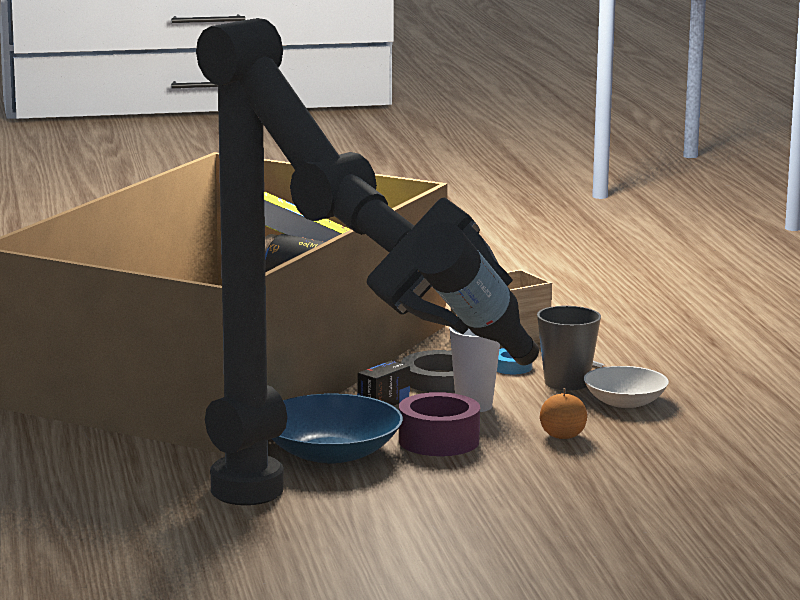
From the lens, the bottle at (472, 289) is about two hundred twenty centimetres away.
The distance between the lens and pixel (53, 217) is two hundred ninety-six centimetres.
Relative to the camera, pixel (292, 443) sits at a depth of two hundred sixty-five centimetres.
